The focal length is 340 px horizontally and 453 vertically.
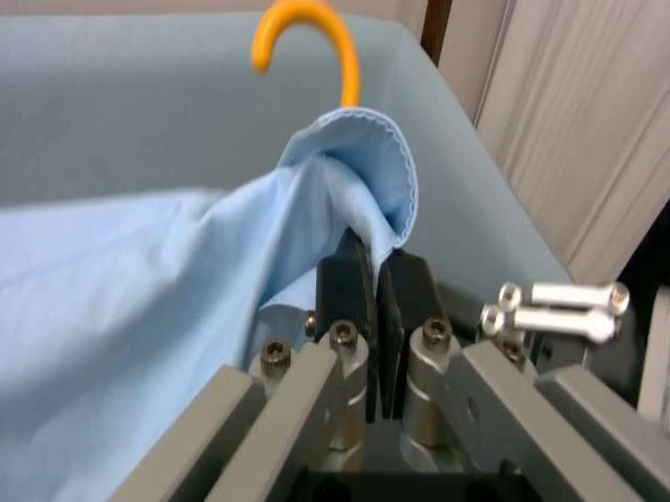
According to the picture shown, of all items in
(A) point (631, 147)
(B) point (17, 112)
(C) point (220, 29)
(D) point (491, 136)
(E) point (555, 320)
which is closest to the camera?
(E) point (555, 320)

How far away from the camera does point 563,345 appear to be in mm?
165

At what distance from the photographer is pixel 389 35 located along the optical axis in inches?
27.49

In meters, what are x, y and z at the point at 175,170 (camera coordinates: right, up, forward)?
(-0.256, 0.102, 0.550)

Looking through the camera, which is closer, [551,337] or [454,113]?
[551,337]

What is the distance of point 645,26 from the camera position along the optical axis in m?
0.735

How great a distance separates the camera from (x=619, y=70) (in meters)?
0.790

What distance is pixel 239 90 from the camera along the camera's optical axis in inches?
21.88

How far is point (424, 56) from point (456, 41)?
43.0 centimetres

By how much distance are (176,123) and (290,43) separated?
0.718 ft

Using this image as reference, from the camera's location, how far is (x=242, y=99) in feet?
1.851

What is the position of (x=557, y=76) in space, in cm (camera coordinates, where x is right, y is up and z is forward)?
(60.2, 35.6, 89.7)

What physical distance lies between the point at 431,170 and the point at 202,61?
0.422m

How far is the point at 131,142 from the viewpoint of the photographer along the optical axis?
50.2 centimetres

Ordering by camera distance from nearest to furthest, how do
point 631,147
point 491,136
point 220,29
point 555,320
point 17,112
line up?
point 555,320, point 17,112, point 220,29, point 631,147, point 491,136

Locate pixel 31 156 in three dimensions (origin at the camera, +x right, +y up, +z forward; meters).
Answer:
(-0.402, 0.098, 0.448)

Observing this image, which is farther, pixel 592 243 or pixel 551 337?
pixel 592 243

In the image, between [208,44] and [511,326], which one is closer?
[511,326]

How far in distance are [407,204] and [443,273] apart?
0.558 meters

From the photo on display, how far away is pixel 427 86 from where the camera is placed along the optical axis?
2.163ft

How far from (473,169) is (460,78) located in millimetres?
634

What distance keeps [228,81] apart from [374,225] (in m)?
0.495

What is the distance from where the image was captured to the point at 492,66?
1.078 meters
